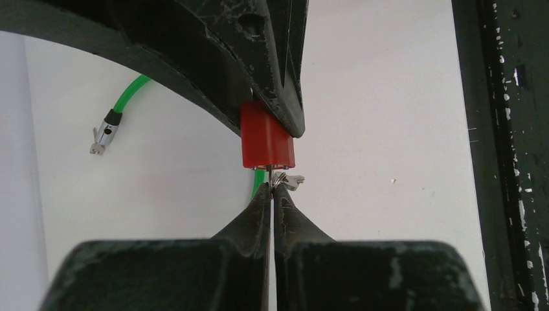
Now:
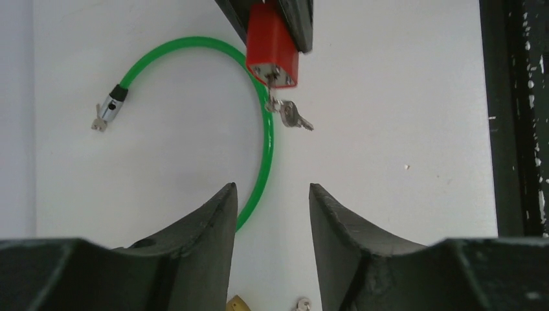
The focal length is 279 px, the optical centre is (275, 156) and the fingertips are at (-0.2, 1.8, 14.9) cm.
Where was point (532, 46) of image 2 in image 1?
[506, 60]
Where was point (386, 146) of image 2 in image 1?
[373, 161]
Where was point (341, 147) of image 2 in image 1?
[329, 162]
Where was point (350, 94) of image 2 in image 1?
[336, 111]
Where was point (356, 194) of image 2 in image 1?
[345, 207]
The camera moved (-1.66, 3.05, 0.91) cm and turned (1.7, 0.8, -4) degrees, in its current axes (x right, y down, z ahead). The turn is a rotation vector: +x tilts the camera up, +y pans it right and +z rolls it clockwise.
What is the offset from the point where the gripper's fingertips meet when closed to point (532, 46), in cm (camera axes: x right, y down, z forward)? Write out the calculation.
In image 1: (506, 60)
Lens distortion: small
Corrected for the turn = (506, 60) rotated by (-1.7, -0.8, 4) degrees = (503, 86)
Shift in y = 86 - 46 = 40 px
Pixels from centre = 86 - 156 = -70 px
Depth = (focal length * move down - pixels from centre * move ahead) / shift = (279 * 3.05 - (-70) * 0.91) / 40 = (850.95 - (-63.7)) / 40 = 914.65 / 40 = 22.9 cm
Right of the camera ≈ 21.3 cm
Down from the camera ≈ -9.1 cm
Offset = (right, down, depth) - fingertips = (21.3, -9.1, 22.9) - (-0.2, 1.8, 14.9) = (21.5, -10.9, 8.0) cm
Would the fingertips close on that exact spot? no
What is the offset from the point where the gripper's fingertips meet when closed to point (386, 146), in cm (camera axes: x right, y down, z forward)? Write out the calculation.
In image 1: (373, 161)
Lens distortion: small
Corrected for the turn = (373, 161) rotated by (-1.7, -0.8, 4) degrees = (368, 176)
Shift in y = 176 - 146 = 30 px
Pixels from centre = 176 - 156 = 20 px
Depth = (focal length * move down - pixels from centre * move ahead) / shift = (279 * 3.05 - 20 * 0.91) / 30 = (850.95 - 18.2) / 30 = 832.75 / 30 = 27.8 cm
Right of the camera = (x - centre x) * depth / focal length = (386 - 275) * 27.8 / 279 = 11.1 cm
Down from the camera = (y - centre y) * depth / focal length = (146 - 156) * 27.8 / 279 = -1.0 cm
Offset = (right, down, depth) - fingertips = (11.1, -1.0, 27.8) - (-0.2, 1.8, 14.9) = (11.3, -2.8, 12.9) cm
Would the fingertips close on that exact spot? no
